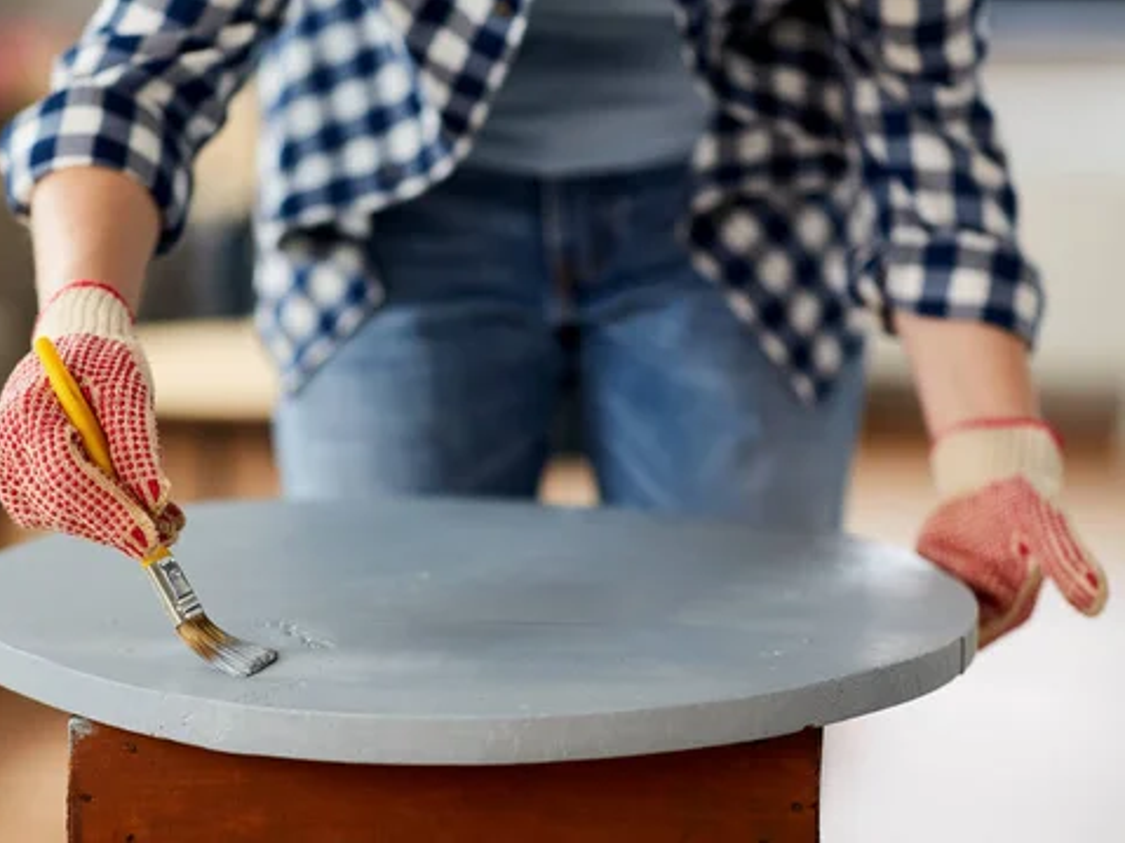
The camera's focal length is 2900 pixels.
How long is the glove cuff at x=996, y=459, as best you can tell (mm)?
76 millimeters
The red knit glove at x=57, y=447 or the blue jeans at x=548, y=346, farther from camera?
the blue jeans
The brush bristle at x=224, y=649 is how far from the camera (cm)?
139.9 centimeters
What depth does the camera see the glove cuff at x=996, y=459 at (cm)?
170.6 centimeters
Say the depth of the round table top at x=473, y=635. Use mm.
1456 millimeters
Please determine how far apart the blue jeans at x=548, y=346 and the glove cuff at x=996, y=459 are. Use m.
0.328 meters
